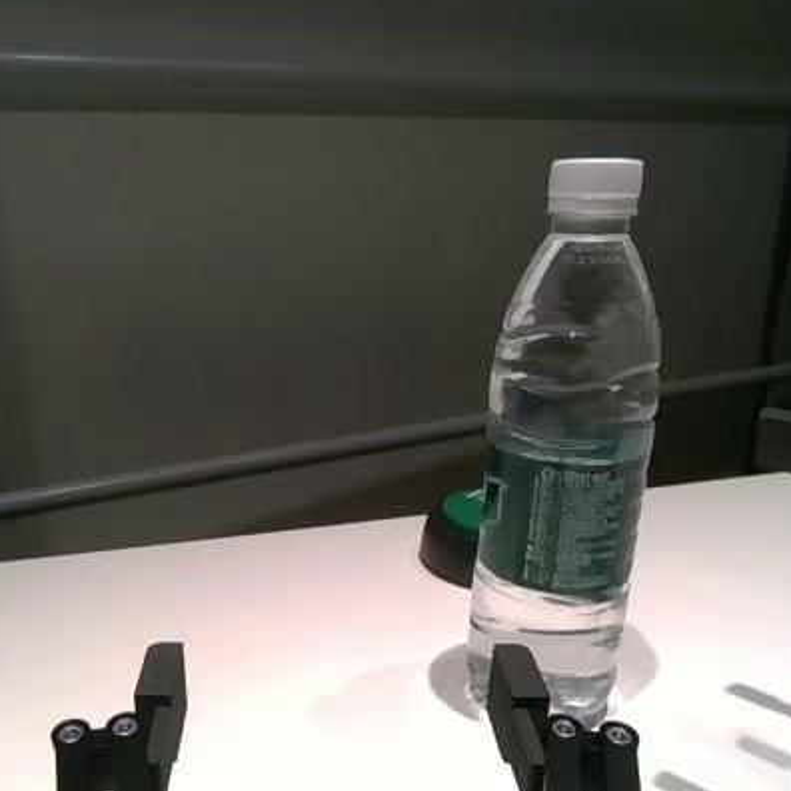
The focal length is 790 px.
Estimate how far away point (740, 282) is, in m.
1.248
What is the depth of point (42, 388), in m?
0.843
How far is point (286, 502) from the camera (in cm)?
102.2
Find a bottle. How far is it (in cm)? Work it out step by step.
Pixel: (576, 354)
Opposite edges: (487, 425), (650, 448)
Size in pixels = √((650 − 487)² + (448 − 425)²) = 165 px
Physical size ≈ 5.8 cm
Distance from the camera = focal length × physical size / size in pixels = 790 × 5.8 / 165 = 27.8 cm
